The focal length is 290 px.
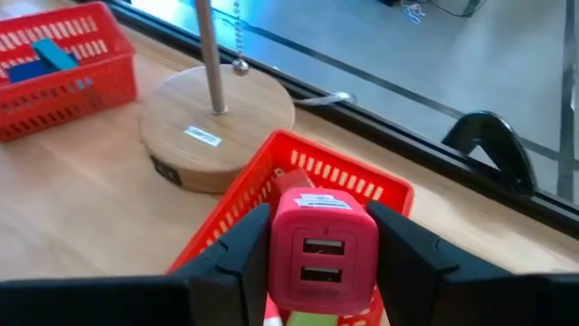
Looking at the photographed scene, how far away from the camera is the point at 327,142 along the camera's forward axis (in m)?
0.302

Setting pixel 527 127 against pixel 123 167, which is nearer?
pixel 123 167

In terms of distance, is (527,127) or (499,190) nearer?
(499,190)

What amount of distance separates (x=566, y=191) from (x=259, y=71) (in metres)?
1.880

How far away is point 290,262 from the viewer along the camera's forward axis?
0.273 feet

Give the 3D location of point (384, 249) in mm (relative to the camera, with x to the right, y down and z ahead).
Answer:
(26, 25, 84)

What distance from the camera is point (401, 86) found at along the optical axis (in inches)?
74.47

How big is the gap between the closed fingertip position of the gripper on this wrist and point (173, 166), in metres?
0.162

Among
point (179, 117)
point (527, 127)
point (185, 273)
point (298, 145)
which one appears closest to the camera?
point (185, 273)

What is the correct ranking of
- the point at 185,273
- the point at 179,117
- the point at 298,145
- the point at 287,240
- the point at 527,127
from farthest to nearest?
the point at 527,127, the point at 179,117, the point at 298,145, the point at 287,240, the point at 185,273

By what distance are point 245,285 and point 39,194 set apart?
264 mm

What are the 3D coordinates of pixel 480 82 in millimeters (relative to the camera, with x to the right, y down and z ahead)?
(1279, -554, 2006)

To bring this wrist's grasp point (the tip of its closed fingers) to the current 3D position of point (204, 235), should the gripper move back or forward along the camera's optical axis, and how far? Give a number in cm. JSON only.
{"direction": "forward", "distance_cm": 6.5}

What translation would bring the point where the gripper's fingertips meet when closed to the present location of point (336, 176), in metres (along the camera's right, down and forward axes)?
(0.022, -0.008, 0.120)

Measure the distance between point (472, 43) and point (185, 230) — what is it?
2.760 m

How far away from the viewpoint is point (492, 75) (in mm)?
2073

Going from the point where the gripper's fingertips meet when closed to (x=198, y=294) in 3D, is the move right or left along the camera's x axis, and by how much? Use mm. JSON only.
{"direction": "left", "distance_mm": 24}

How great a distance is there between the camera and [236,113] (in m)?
0.268

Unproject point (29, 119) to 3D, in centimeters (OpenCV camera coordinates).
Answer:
(-24.0, -4.0, 26.1)

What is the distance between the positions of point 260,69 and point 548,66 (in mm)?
2803

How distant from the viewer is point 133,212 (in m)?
0.237

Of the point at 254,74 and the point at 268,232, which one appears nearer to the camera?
the point at 268,232

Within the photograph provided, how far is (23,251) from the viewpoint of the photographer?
0.211m

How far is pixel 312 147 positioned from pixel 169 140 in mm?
119

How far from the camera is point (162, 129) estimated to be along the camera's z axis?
248 millimetres

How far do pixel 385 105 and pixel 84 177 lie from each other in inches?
67.53

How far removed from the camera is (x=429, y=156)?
0.287 m
